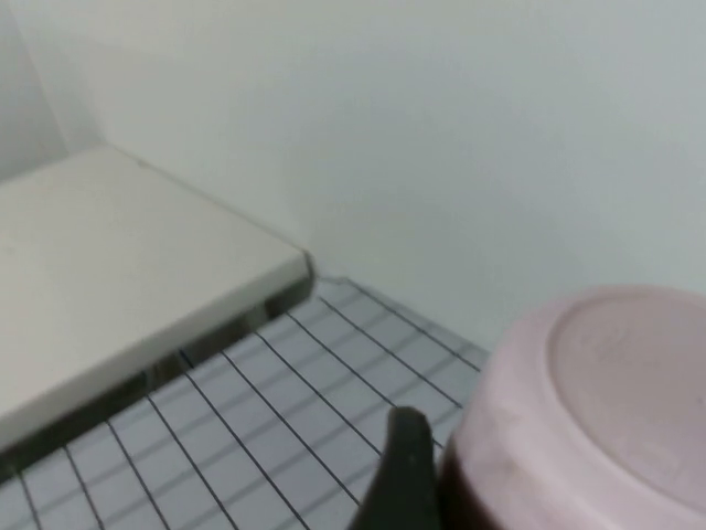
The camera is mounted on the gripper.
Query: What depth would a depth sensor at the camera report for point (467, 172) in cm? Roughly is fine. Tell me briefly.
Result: Around 53 cm.
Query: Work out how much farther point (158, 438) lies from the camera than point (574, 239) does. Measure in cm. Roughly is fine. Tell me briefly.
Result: Roughly 13 cm.
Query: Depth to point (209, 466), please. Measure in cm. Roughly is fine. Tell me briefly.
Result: Looks like 57 cm.
